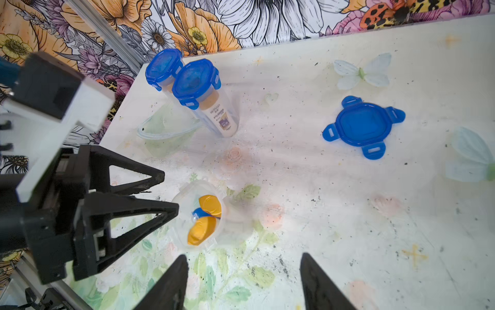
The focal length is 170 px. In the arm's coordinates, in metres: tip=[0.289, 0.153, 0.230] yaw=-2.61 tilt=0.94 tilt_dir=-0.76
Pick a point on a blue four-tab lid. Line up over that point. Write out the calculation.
Blue four-tab lid: pixel (363, 123)
Spot straight below the gripper: (291, 251)
Error right in the image ≈ 0.150 m
Error up in the image ≈ 0.197 m
Image right, in the arm's axes = (cos(yaw), sin(yaw)) = (cos(-2.61), sin(-2.61)) = (-0.862, -0.507)
Image up, in the arm's axes = (-sin(yaw), cos(yaw)) = (0.507, -0.862)
Move = error right × image right + error up × image up = 0.150 × (-0.862, -0.507) + 0.197 × (0.507, -0.862) = (-0.029, -0.246) m
Goal = tip + move = (0.289, 0.153) + (-0.029, -0.246) = (0.260, -0.093) m
Distance to move = √((-0.029)² + (-0.246)²) = 0.248 m
Lined up to begin with (within 0.02 m)? 0.248 ≥ 0.02, so no
